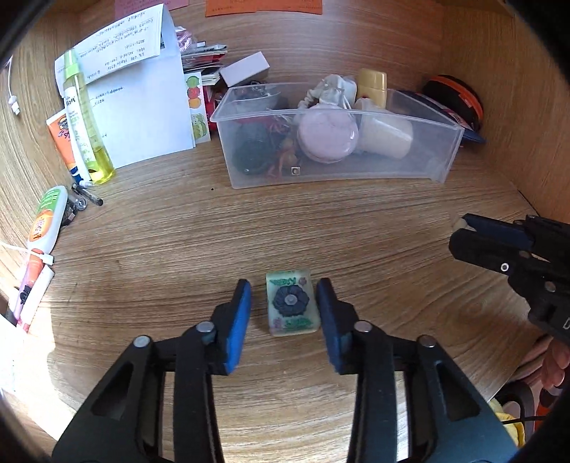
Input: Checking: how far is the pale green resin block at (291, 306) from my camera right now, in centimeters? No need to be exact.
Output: Somewhere near 11 centimeters.
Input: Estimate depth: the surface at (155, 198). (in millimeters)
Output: 199 millimeters.
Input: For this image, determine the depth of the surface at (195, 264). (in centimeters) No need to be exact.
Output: Somewhere near 14 centimeters.
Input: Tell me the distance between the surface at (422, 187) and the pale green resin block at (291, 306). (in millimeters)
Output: Close to 200 millimeters.
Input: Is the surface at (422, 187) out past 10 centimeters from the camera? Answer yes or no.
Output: yes
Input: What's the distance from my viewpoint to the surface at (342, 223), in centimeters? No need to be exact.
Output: Looks like 17 centimeters.
